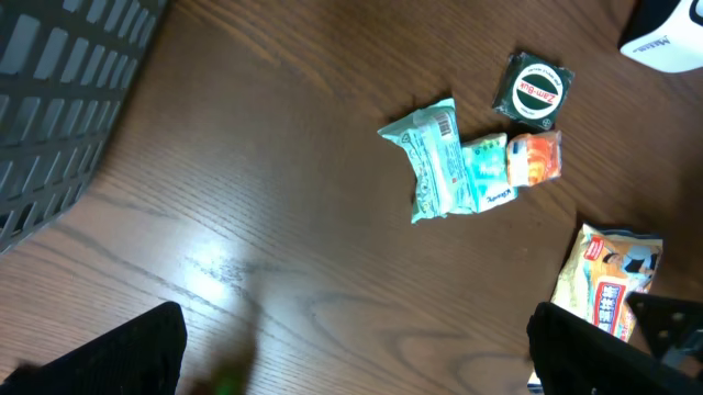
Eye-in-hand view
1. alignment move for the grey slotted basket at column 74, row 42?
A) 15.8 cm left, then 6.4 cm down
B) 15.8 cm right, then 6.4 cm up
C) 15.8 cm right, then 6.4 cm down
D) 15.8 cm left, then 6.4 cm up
D
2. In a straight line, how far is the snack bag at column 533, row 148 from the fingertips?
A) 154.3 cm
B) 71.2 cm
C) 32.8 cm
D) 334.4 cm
C
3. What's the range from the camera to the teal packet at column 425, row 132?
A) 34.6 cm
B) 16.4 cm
A
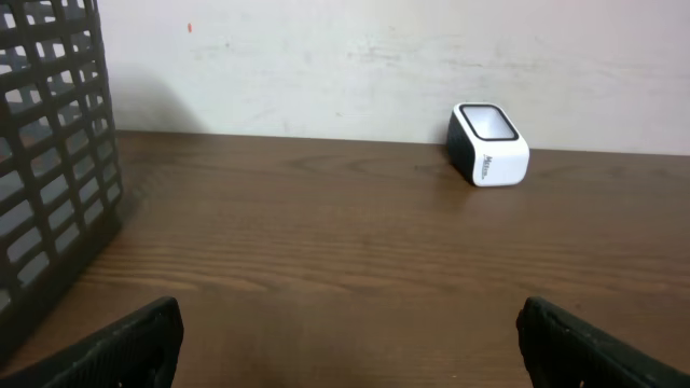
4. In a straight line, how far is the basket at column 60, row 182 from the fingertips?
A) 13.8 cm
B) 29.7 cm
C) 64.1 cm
B
